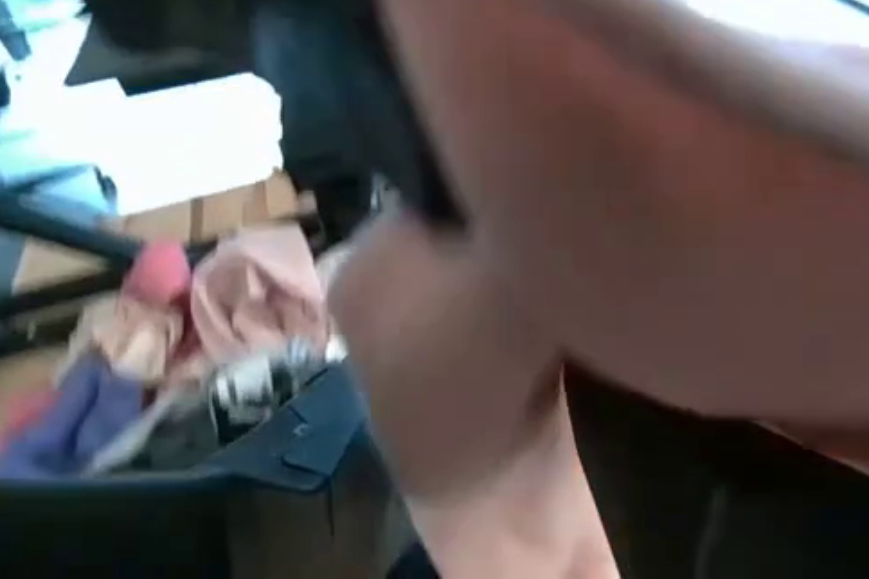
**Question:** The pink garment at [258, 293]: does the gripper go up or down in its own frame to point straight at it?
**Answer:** down

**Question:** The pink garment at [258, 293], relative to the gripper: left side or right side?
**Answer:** left

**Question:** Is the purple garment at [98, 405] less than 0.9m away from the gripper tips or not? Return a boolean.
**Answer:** true

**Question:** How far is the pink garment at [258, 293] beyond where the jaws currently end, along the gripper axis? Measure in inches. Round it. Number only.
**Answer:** 13

